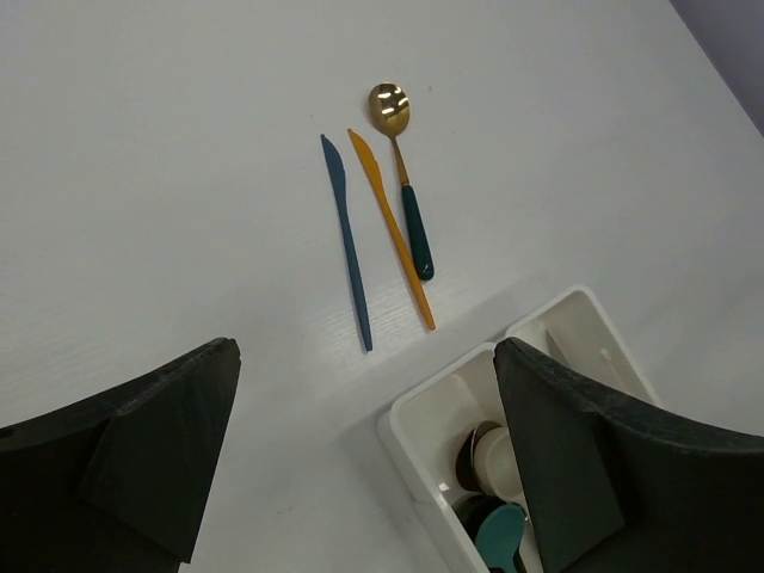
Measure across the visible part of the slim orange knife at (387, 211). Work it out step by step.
True size ≈ 18.4 cm
Opposite edges: (356, 132), (434, 329)
Size in pixels = √((434 − 356)² + (329 − 132)²) = 212 px
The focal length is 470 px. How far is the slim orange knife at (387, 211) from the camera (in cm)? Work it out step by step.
Depth = focal length × true size / size in pixels = 470 × 18.4 / 212 = 40.8 cm
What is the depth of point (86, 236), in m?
0.312
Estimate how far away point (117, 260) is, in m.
0.314
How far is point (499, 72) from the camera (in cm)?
49.1
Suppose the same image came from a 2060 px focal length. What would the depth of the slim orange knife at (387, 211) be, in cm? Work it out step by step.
Depth = focal length × true size / size in pixels = 2060 × 18.4 / 212 = 178.8 cm
